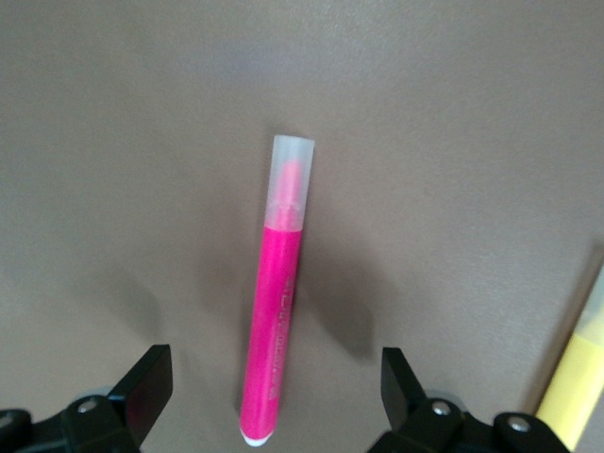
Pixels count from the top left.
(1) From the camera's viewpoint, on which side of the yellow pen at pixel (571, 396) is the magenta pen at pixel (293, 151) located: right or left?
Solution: left
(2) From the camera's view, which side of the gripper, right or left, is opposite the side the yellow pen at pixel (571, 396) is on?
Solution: left
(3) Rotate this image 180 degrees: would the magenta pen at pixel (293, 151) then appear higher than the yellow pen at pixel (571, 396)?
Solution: no
